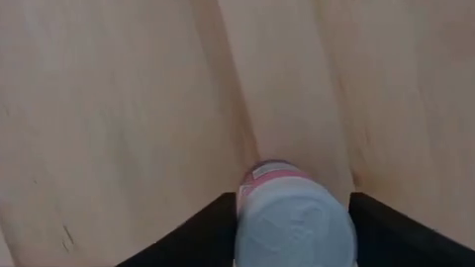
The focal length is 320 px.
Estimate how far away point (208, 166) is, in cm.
17.3
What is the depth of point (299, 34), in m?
0.17
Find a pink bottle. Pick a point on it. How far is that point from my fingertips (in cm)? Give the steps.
Where the fingertips would meet: pixel (297, 211), depth ≈ 11.0 cm
Pink bottle: pixel (294, 236), depth ≈ 9.6 cm
Forward = object depth - fingertip depth = 9.6 - 11.0 = -1.4 cm
Right of the fingertips ≈ -0.2 cm
Down from the fingertips ≈ 0.5 cm
Total distance = √(forward² + right² + down²) = √((-1.4)² + (-0.2)² + 0.5²) = 1.5 cm
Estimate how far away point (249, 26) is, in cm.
16.8
